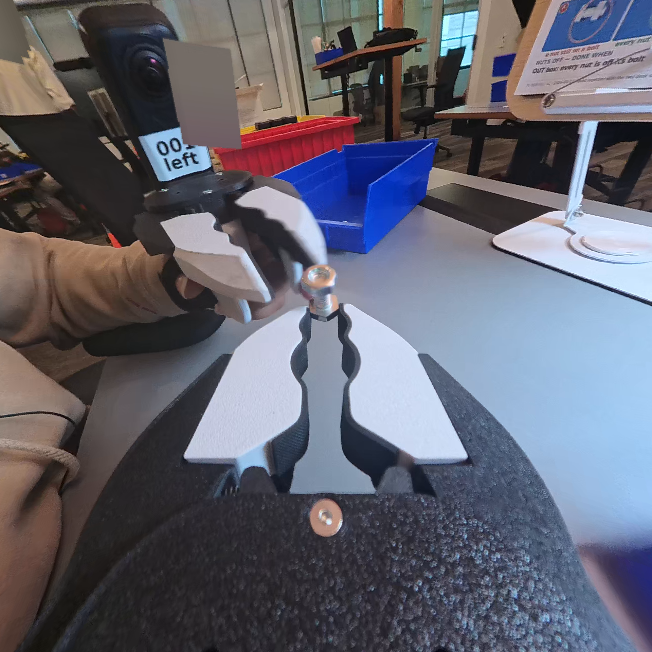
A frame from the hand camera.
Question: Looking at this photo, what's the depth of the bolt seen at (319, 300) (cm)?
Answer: Around 12.5 cm

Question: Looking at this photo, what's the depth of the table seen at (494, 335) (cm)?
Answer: Around 26.7 cm

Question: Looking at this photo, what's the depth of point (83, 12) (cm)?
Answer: Around 13.1 cm

